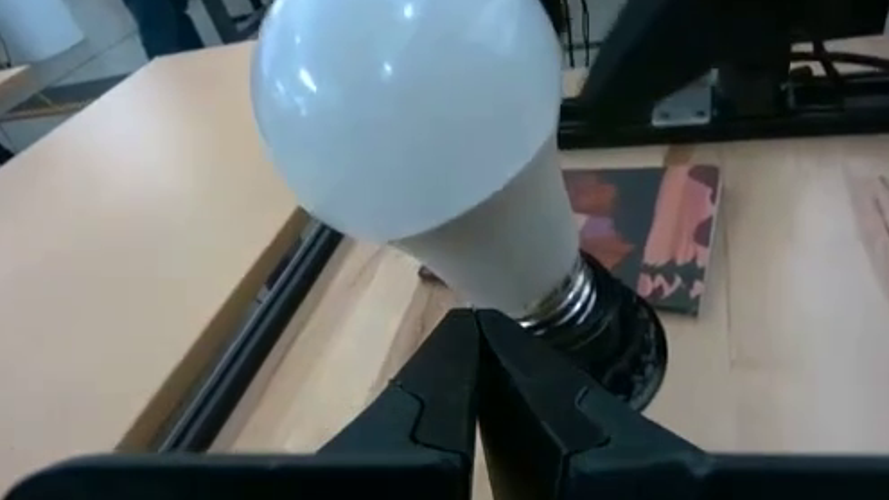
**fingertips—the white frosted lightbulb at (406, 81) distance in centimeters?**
4.9 cm

